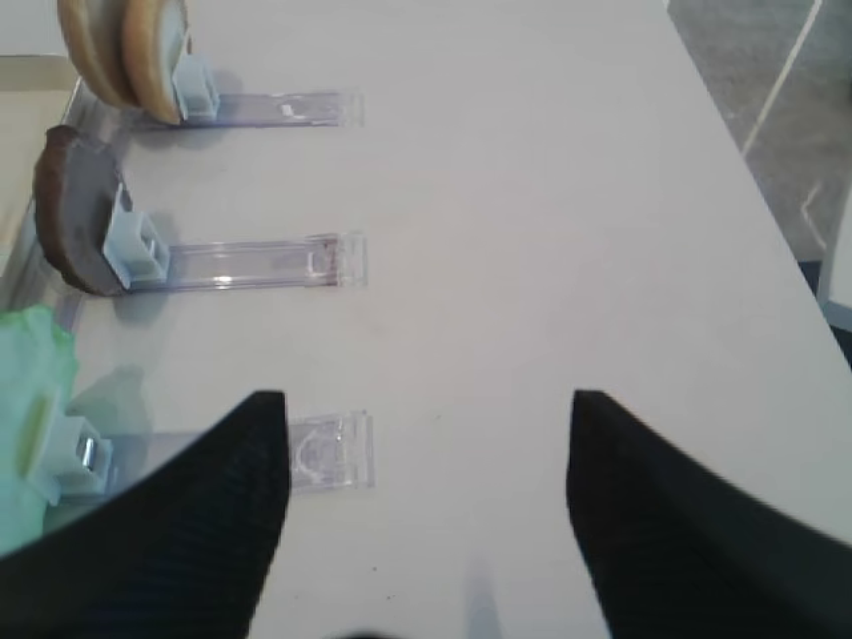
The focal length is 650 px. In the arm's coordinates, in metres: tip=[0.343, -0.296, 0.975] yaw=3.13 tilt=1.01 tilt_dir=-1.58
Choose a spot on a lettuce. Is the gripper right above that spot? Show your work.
Lettuce: pixel (27, 386)
Going straight down, the gripper lands at: (422, 629)
Error right in the image ≈ -0.171 m
Error up in the image ≈ 0.084 m
Image right, in the arm's axes = (cos(yaw), sin(yaw)) = (cos(3.13), sin(3.13)) = (-1.000, 0.012)
Image up, in the arm's axes = (-sin(yaw), cos(yaw)) = (-0.012, -1.000)
Move = error right × image right + error up × image up = -0.171 × (-1.000, 0.012) + 0.084 × (-0.012, -1.000) = (0.170, -0.086) m
Target = tip + move = (0.343, -0.296) + (0.170, -0.086) = (0.513, -0.382) m
Distance to move = √(0.170² + (-0.086)²) = 0.191 m
Lined up (within 0.02 m)? 0.191 ≥ 0.02, so no
